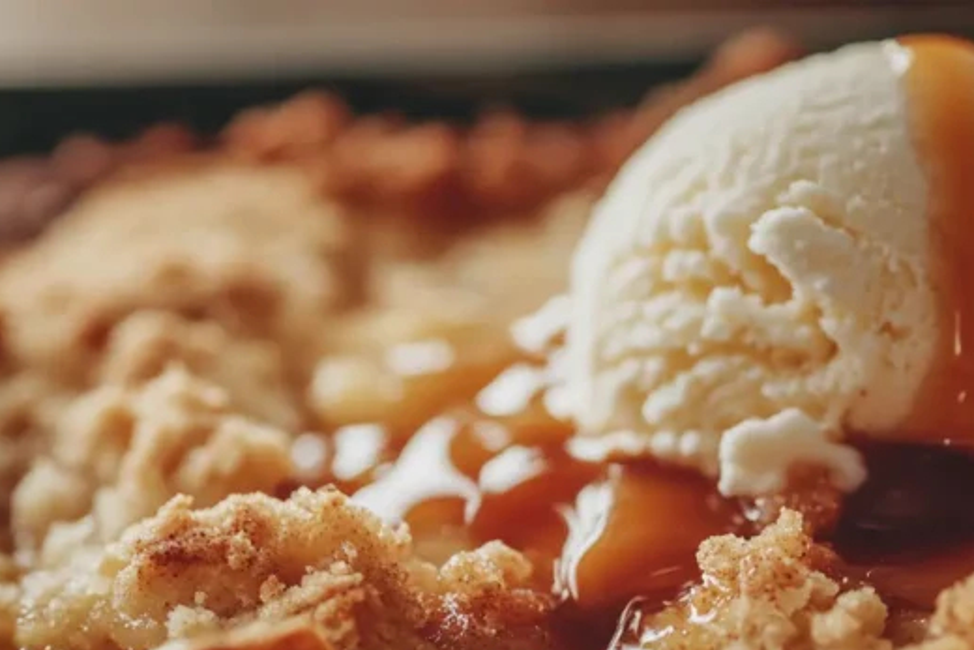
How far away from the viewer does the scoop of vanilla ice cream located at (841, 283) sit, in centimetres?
approximately 21.4 cm

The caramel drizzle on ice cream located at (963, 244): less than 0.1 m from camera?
nope

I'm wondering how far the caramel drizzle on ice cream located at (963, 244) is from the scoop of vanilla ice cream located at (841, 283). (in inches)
approximately 0.5 in

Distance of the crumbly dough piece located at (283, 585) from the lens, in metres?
approximately 0.198 m

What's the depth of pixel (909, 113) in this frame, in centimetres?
approximately 22.0 cm

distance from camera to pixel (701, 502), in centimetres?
approximately 21.2 cm

